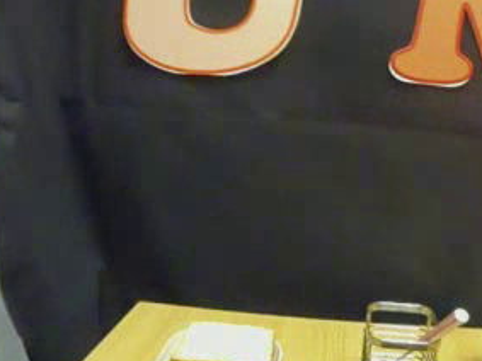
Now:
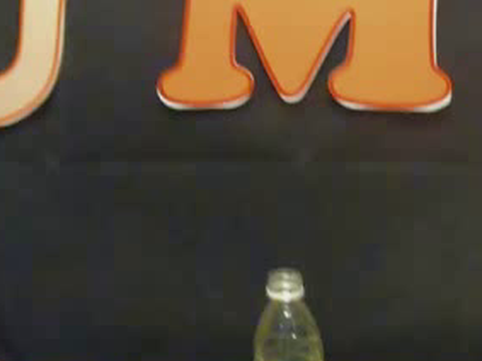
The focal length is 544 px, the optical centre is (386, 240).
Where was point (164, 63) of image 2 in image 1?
[397, 42]
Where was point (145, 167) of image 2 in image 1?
[359, 132]
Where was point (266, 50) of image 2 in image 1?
out of view
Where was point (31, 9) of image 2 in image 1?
out of view
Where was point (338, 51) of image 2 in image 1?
out of view
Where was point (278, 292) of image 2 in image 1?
out of view
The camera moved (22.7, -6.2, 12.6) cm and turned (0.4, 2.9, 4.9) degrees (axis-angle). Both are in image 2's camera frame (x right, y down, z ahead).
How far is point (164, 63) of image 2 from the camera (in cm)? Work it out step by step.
In image 1: (397, 42)
Lens distortion: too large to triangulate
Estimated depth ~ 63.4 cm
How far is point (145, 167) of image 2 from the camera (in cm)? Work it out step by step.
In image 1: (359, 132)
Lens distortion: too large to triangulate
Estimated depth ~ 67.4 cm
